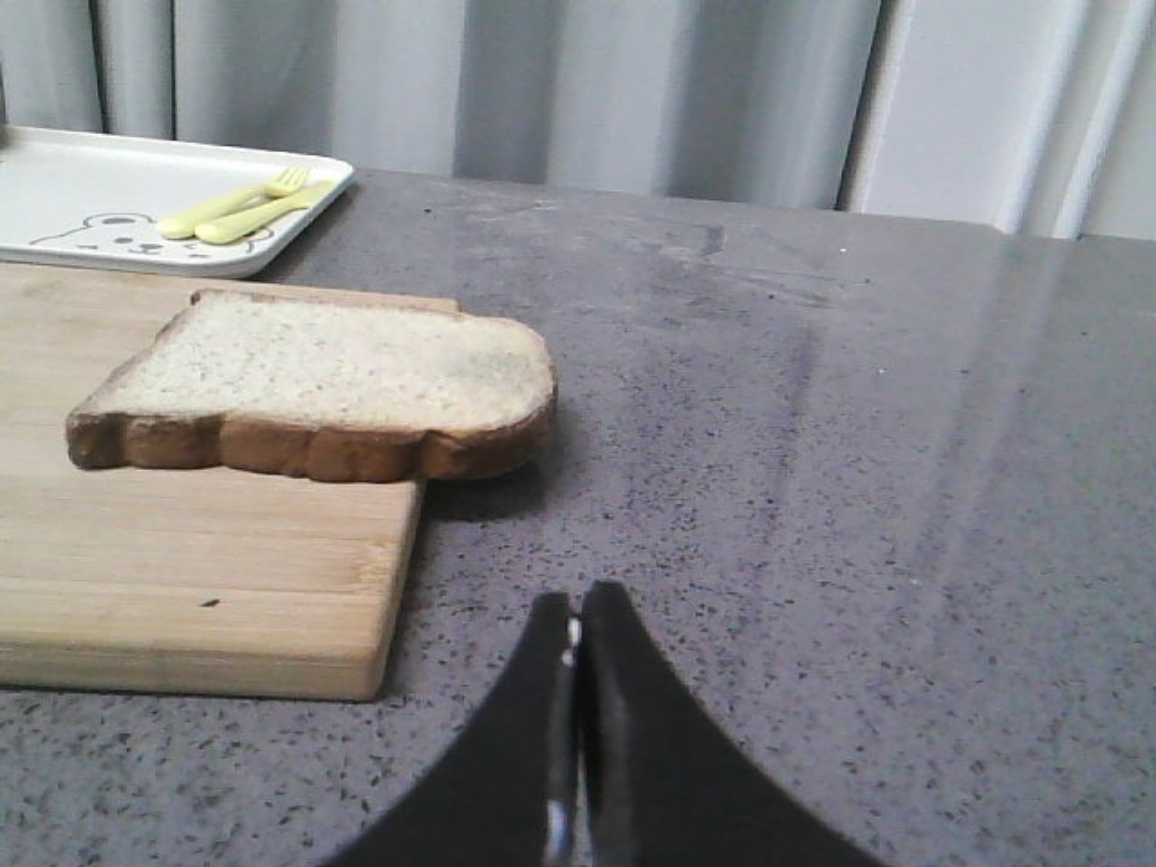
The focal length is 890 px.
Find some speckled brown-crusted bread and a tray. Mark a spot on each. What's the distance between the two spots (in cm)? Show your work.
Speckled brown-crusted bread: pixel (262, 383), depth ~ 28.6 cm
Tray: pixel (82, 194), depth ~ 55.9 cm
Difference across the image ~ 24.2 cm
Depth difference = 55.9 - 28.6 = 27.3 cm
Total distance = sqrt(difference across the image**2 + depth difference**2) = sqrt(24.2**2 + 27.3**2) = 36.5 cm
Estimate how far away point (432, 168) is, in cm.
75.3
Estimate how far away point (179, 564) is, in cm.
22.5
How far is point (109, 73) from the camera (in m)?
0.70
